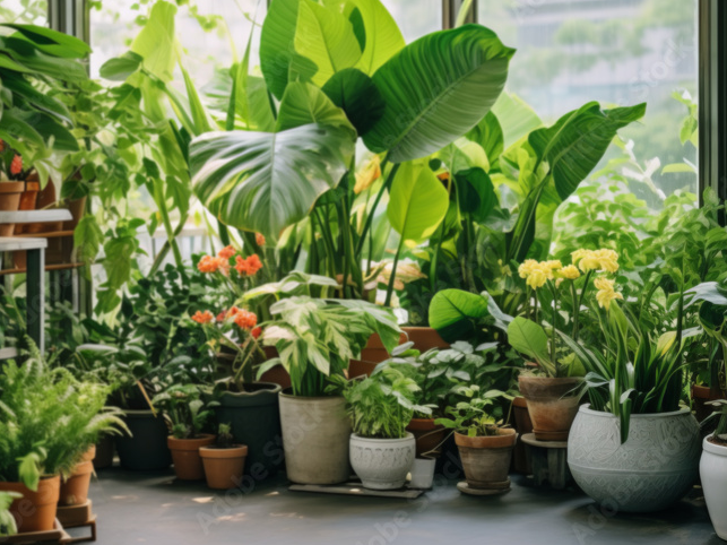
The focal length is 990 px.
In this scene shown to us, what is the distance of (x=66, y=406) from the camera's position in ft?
8.63

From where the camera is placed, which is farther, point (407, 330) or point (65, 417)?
point (407, 330)

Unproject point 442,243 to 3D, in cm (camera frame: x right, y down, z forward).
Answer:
(31, -11, 391)

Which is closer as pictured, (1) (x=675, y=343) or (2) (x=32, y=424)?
(2) (x=32, y=424)

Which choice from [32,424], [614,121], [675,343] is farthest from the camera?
[614,121]

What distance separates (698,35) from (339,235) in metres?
1.66

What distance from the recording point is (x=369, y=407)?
3.26m

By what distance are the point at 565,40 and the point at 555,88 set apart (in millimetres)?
204

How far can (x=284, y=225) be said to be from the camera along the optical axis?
3006 millimetres

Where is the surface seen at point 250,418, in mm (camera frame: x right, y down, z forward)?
(-396, 512, 3439)

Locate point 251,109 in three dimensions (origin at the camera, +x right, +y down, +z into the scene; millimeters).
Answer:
(-432, -631, 3778)

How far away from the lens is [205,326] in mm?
3416

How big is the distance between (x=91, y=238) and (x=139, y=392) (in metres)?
0.64

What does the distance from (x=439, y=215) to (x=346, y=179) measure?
0.38 metres

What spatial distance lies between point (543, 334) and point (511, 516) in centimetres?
63

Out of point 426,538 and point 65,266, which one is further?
point 65,266

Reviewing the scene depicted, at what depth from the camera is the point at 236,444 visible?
134 inches

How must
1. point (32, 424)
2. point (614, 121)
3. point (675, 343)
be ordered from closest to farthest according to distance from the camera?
point (32, 424), point (675, 343), point (614, 121)

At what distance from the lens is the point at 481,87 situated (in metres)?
3.45

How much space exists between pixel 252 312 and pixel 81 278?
936 mm

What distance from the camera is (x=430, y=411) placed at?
3265 mm

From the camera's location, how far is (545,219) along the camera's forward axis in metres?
3.88

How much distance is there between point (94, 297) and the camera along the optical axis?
4.24m
